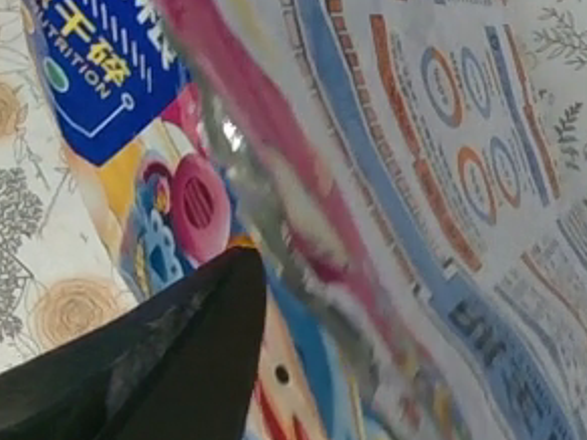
Which one's nearer, the point at column 398, row 13 or the point at column 232, row 85?
A. the point at column 232, row 85 B. the point at column 398, row 13
Answer: A
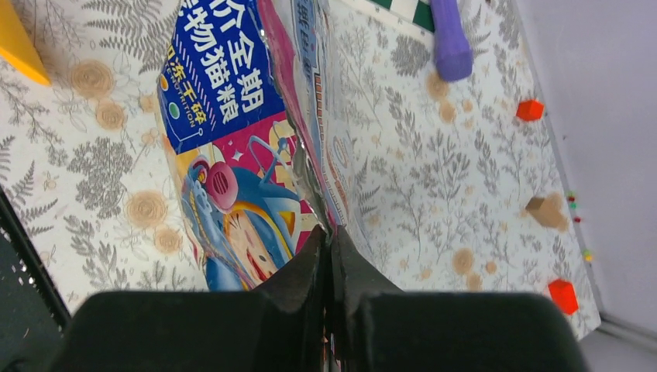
Which one's nearer, the point at column 356, row 36 or the point at column 638, row 325?
A. the point at column 638, row 325 B. the point at column 356, row 36
Answer: B
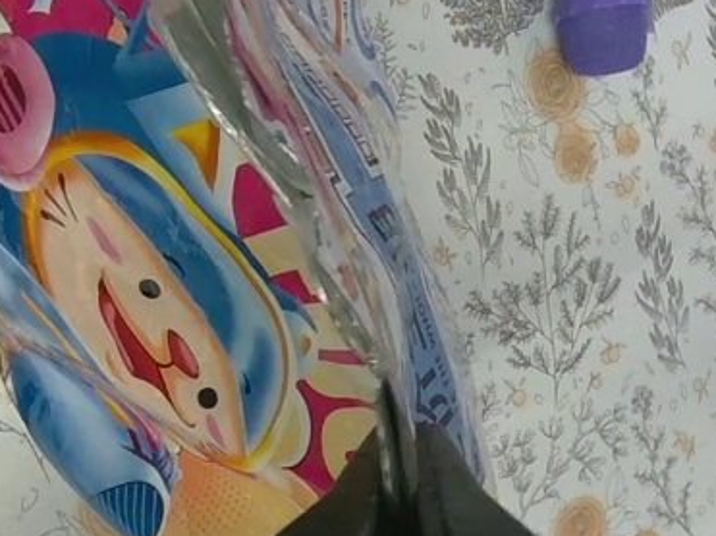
Which one's nearer, the point at column 261, row 211 or the point at column 707, row 402?
A. the point at column 261, row 211 B. the point at column 707, row 402
Answer: A
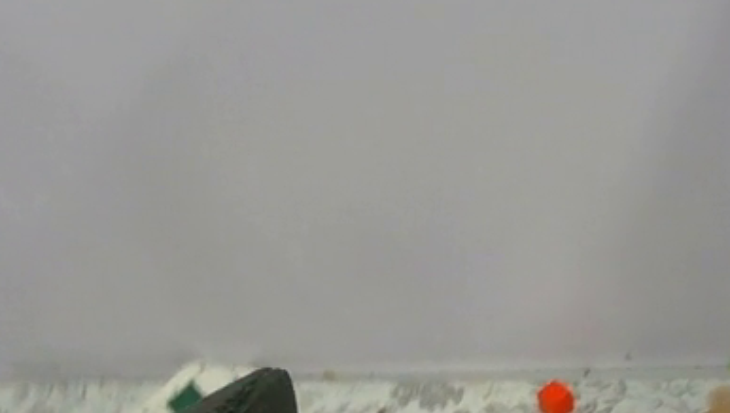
Which one's nearer, the point at column 225, row 277 or the point at column 40, row 372?
A. the point at column 40, row 372 B. the point at column 225, row 277
Answer: B
